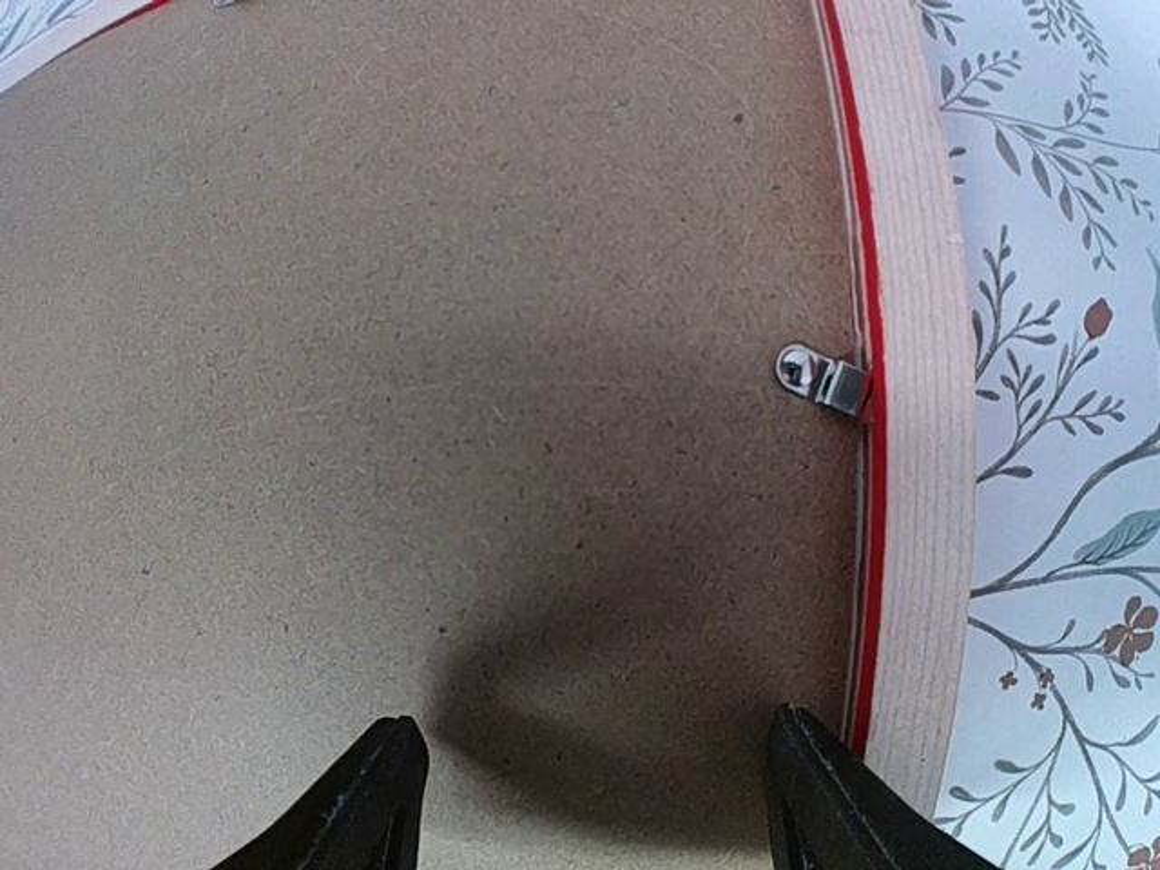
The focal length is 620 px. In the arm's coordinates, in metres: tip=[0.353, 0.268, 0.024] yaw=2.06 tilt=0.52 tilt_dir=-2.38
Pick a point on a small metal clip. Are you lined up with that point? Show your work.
Small metal clip: pixel (836, 385)
Where the gripper would land: (595, 736)
Error right in the image ≈ 0.042 m
Error up in the image ≈ 0.059 m
Image right, in the arm's axes = (cos(yaw), sin(yaw)) = (cos(2.06), sin(2.06)) = (-0.470, 0.883)
Image up, in the arm's axes = (-sin(yaw), cos(yaw)) = (-0.883, -0.470)
Move = error right × image right + error up × image up = 0.042 × (-0.470, 0.883) + 0.059 × (-0.883, -0.470) = (-0.072, 0.009) m
Goal = tip + move = (0.353, 0.268) + (-0.072, 0.009) = (0.281, 0.277) m
Length of the move = √((-0.072)² + 0.009²) = 0.073 m
Lined up (within 0.02 m)? 0.073 ≥ 0.02, so no
